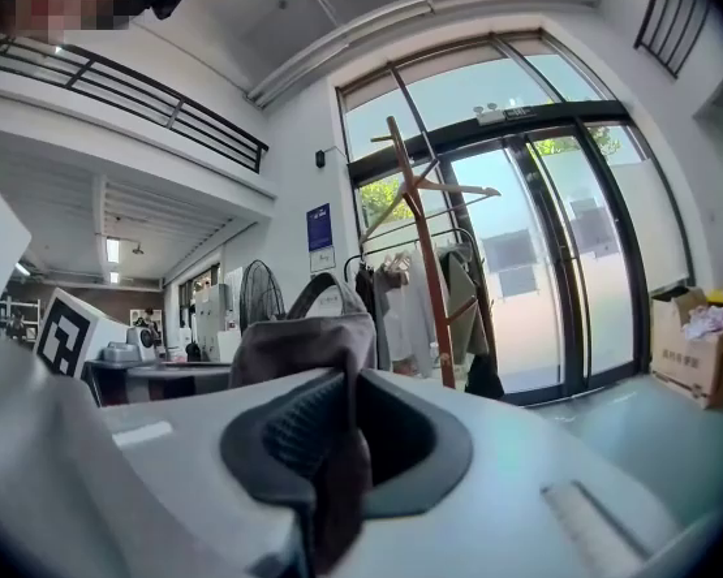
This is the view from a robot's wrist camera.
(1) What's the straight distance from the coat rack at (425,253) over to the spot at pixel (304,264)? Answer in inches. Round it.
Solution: 62 inches
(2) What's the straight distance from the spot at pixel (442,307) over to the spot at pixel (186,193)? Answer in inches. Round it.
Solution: 91 inches
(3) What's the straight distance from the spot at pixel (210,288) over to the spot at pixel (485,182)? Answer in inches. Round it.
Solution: 123 inches
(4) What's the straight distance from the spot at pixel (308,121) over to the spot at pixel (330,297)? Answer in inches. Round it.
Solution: 91 inches
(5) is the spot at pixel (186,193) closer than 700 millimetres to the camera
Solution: no
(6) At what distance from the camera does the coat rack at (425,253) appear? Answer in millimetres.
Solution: 482 millimetres
